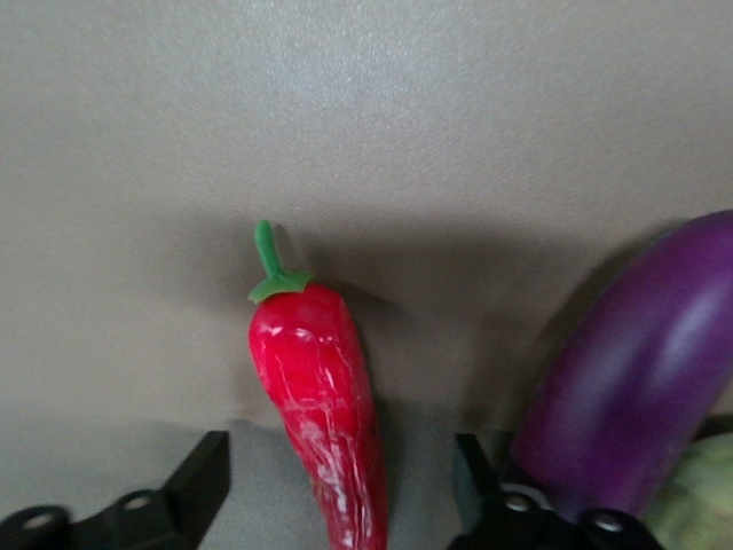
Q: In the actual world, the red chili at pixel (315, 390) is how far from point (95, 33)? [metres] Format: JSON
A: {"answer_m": 0.118}
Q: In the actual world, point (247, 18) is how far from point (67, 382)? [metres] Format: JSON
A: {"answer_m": 0.134}
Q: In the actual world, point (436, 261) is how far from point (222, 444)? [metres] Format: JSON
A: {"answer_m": 0.093}
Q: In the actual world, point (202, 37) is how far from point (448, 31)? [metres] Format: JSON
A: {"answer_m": 0.069}
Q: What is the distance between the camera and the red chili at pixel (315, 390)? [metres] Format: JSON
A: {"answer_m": 0.126}
